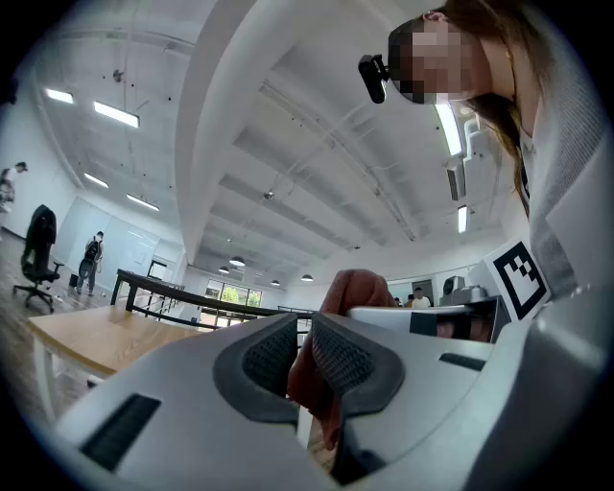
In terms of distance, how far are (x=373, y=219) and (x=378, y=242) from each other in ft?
4.194

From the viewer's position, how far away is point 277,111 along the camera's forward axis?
1.763 metres

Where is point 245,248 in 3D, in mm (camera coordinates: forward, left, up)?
(6175, 2714, -186)

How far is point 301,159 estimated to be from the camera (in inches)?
100.31

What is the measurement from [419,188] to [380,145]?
147.6cm

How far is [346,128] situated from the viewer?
187.0cm

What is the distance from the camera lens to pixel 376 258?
5.378 meters

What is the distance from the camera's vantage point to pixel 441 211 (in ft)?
10.075

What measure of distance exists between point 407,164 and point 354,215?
1942 mm

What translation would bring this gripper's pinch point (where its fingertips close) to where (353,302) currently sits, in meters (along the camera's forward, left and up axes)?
(0.020, -0.037, -0.002)

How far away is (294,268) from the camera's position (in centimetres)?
766.9

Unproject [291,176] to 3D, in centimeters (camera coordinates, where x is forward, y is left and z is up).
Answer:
(294.7, 32.8, 145.1)

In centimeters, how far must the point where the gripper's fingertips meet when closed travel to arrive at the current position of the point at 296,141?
283.0

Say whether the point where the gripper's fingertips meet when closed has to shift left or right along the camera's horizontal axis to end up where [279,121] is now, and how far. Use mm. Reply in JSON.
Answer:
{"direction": "left", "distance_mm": 439}

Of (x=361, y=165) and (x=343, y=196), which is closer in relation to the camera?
(x=361, y=165)

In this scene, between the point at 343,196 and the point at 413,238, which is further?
the point at 413,238

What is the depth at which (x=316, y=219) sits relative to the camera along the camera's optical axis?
4.367 meters

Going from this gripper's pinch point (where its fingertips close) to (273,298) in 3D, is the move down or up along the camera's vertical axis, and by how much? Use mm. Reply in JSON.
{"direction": "down", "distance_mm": 2925}

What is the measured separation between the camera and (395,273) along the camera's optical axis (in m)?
4.885

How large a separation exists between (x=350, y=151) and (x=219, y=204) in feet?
13.159

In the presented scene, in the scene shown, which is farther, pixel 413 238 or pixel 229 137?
pixel 413 238

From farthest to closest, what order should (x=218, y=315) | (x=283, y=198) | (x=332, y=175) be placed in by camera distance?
1. (x=218, y=315)
2. (x=283, y=198)
3. (x=332, y=175)

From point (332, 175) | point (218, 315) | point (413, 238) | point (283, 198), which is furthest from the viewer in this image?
point (218, 315)

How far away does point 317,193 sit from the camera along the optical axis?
3.291 meters

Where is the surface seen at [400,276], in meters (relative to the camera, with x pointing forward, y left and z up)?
(4.779, -3.457, -1.181)

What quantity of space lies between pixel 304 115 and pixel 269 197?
4.733ft

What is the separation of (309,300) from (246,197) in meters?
5.565
